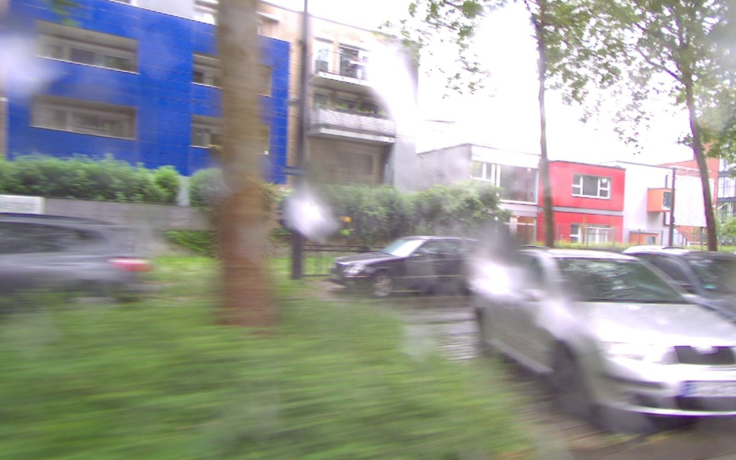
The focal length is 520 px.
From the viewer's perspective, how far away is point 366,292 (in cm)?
527

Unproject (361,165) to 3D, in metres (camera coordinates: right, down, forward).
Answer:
(-0.32, -3.39, 28.67)

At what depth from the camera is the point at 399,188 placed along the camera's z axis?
2638cm

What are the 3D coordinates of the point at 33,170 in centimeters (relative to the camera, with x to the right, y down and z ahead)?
(-1187, -201, 1906)

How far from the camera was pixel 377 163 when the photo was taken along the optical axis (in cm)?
3101

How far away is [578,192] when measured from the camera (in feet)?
126

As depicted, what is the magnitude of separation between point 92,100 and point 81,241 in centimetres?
1986

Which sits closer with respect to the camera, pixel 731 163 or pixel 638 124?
pixel 638 124

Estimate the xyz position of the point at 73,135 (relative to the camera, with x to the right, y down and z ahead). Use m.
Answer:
(-12.11, -3.72, 22.07)

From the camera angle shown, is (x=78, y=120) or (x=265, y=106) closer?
(x=265, y=106)

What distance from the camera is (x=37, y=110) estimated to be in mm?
21525

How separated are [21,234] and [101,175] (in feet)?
48.8

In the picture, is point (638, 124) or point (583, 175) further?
point (583, 175)

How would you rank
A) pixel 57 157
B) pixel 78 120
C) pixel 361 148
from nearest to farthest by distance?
pixel 57 157
pixel 78 120
pixel 361 148

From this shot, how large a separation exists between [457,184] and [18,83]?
20107 millimetres

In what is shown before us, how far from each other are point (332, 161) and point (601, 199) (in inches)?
897

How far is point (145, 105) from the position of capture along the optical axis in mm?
23360

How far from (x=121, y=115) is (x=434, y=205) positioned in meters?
16.1

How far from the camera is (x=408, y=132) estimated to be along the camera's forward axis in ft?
98.0

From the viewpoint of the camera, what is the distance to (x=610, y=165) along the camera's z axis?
39.7 metres

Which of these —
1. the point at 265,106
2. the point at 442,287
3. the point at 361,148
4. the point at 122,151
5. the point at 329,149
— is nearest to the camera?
the point at 265,106

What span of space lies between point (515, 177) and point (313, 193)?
22.5 meters

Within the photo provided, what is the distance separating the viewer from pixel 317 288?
16.2ft
